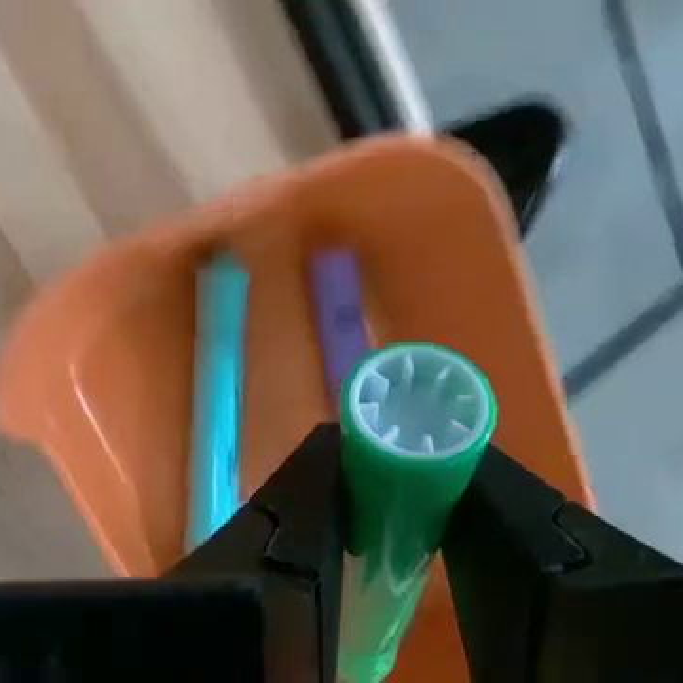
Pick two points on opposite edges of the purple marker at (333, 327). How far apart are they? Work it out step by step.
Actual size: about 1.8 cm
Opposite edges: (317, 329), (364, 324)
Apparent size = sqrt((364 - 317)^2 + (329 - 324)^2) = 47 px
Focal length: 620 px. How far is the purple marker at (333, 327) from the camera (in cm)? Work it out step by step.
Depth = focal length * actual size / apparent size = 620 * 1.8 / 47 = 23.7 cm
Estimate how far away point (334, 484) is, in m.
0.080
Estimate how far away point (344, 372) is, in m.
0.232
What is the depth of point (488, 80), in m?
1.340
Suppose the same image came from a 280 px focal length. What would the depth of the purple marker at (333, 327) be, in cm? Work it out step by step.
Depth = focal length * actual size / apparent size = 280 * 1.8 / 47 = 10.7 cm
